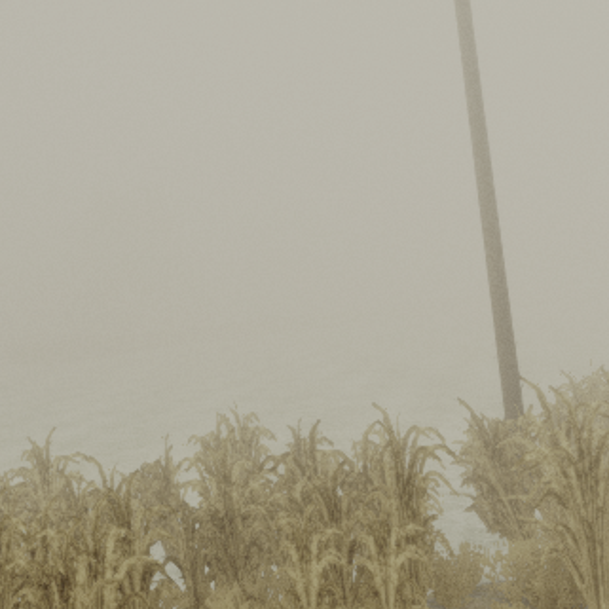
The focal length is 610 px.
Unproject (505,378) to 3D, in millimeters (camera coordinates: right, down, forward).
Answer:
(3092, 1215, 10264)

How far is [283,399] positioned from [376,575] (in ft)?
61.4

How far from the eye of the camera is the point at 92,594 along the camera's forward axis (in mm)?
4254

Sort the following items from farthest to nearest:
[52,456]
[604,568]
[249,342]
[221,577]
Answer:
[249,342]
[52,456]
[221,577]
[604,568]

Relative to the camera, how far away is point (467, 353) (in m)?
34.8

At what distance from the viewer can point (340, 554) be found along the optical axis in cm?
520

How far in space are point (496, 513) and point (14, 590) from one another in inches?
211

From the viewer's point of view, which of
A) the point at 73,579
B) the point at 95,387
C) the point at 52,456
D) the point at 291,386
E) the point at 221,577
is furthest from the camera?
the point at 95,387

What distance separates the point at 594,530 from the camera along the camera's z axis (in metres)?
5.54

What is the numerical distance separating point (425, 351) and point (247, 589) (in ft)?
109

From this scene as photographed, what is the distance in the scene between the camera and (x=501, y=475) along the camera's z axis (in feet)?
25.6

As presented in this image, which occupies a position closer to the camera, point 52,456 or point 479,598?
point 479,598

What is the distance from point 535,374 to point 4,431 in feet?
65.2

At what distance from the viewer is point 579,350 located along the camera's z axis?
3148cm

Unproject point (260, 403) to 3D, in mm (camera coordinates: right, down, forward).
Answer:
(-1846, 3841, 23151)

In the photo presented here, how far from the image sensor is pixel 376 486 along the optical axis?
5.92 meters

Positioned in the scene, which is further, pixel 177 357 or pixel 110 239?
pixel 110 239

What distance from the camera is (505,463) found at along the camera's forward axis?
791 centimetres

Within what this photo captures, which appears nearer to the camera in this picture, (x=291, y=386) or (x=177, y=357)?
(x=291, y=386)

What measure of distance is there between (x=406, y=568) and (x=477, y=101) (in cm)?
778

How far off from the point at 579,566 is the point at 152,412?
19.1 m
